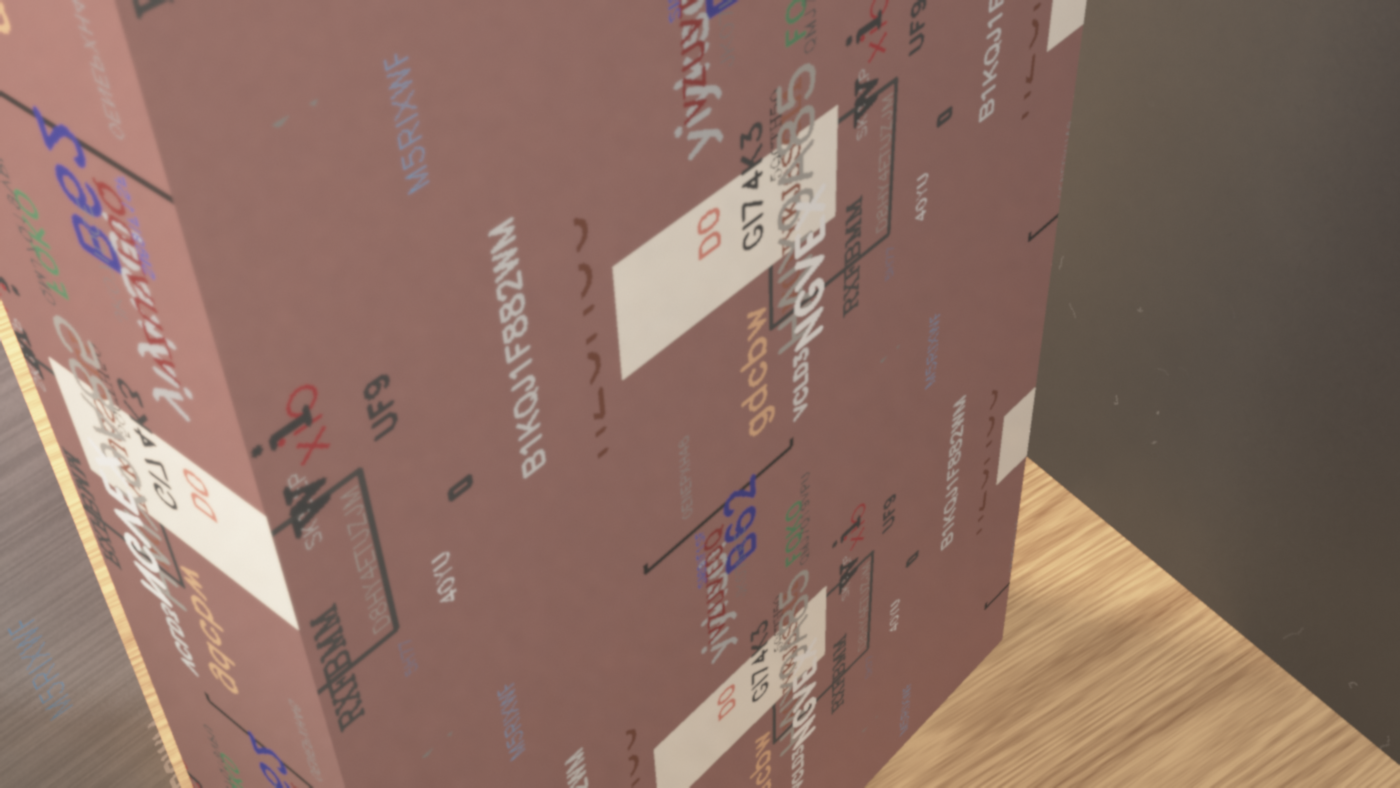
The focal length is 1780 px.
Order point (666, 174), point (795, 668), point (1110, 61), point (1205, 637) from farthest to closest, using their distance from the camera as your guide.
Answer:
1. point (1205, 637)
2. point (1110, 61)
3. point (795, 668)
4. point (666, 174)

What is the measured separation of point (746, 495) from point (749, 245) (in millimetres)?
55

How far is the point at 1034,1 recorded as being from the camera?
1.029 feet

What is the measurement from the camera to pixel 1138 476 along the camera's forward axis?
18.32 inches

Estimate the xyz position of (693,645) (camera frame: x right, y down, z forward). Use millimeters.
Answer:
(-1, 46, 322)

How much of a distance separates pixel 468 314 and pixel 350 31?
0.157 ft

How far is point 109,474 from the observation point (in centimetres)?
25.0

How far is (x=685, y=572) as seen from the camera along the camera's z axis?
0.307 metres

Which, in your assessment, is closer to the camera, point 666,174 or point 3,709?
point 666,174

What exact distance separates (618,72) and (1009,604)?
0.270 m

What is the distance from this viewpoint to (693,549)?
306 millimetres

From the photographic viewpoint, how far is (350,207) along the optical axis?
205 mm

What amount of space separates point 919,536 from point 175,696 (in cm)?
16.2

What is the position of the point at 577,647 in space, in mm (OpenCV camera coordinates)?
(-20, 41, 290)

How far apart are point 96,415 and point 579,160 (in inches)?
2.92

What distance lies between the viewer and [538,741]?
0.294m

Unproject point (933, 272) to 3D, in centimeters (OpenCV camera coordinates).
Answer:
(4.3, -2.3, 33.0)

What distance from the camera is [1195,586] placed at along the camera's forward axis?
0.465m

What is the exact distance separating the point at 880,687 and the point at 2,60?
0.859 ft

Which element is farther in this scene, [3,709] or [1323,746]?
[1323,746]

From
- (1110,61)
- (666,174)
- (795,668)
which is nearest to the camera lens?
(666,174)

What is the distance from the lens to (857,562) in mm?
363
